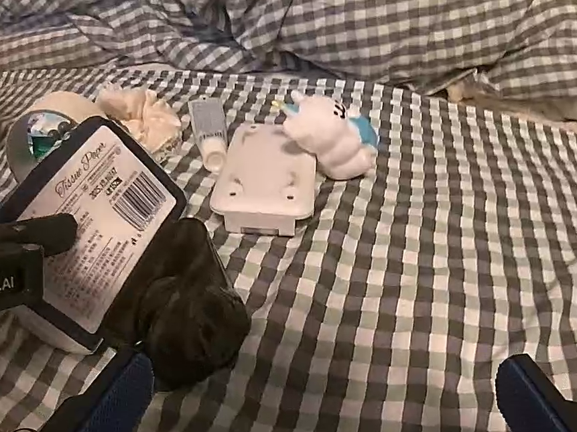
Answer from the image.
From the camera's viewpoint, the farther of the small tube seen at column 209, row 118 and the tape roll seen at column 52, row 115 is the small tube.
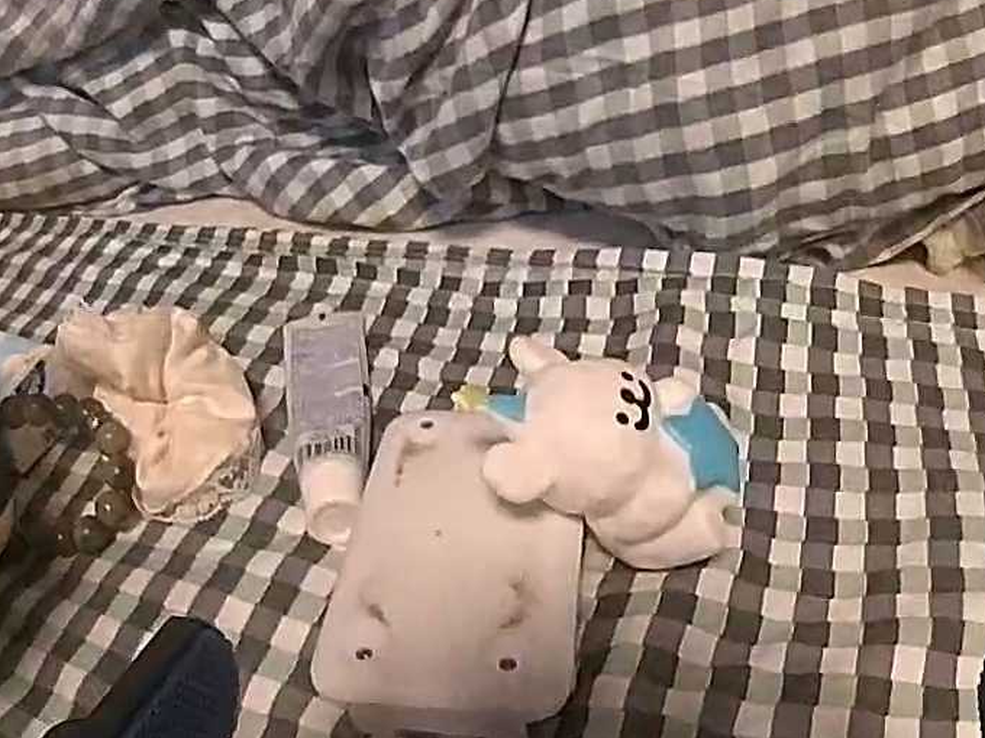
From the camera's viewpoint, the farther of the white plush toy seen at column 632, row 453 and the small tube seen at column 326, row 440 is the small tube.
